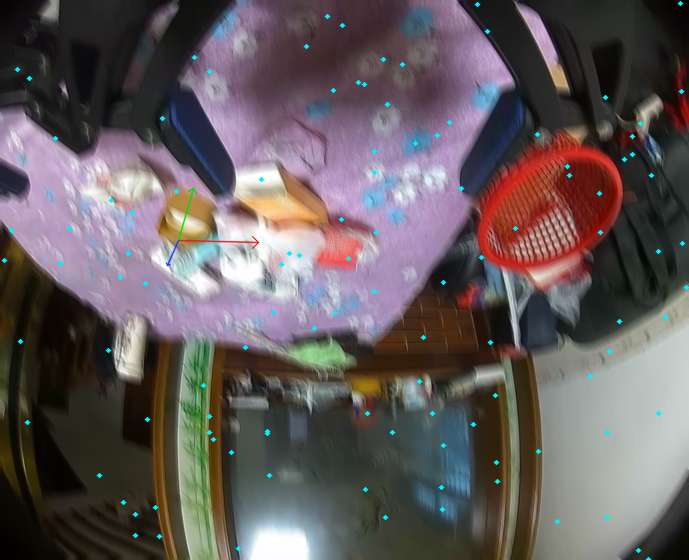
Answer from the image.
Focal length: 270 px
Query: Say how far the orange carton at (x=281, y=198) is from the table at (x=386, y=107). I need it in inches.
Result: Around 4.3 inches.
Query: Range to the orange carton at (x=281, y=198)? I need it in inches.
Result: Around 7.4 inches.
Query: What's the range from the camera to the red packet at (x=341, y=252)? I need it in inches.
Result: Around 12.1 inches.
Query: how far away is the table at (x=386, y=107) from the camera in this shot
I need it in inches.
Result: Around 6.8 inches.
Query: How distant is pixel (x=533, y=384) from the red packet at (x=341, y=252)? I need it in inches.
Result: Around 54.2 inches.
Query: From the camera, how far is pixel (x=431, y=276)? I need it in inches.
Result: Around 46.0 inches.
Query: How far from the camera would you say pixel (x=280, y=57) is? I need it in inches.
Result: Around 5.3 inches.
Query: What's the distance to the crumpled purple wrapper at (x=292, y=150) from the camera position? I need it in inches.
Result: Around 7.3 inches.
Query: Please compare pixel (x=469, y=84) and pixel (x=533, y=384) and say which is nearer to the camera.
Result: Pixel (x=469, y=84).
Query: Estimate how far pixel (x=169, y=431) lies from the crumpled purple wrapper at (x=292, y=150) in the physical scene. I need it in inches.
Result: Around 46.0 inches.
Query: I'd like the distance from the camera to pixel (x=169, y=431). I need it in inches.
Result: Around 30.1 inches.
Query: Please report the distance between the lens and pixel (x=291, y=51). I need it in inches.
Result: Around 5.1 inches.
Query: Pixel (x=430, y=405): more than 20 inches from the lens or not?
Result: Yes.
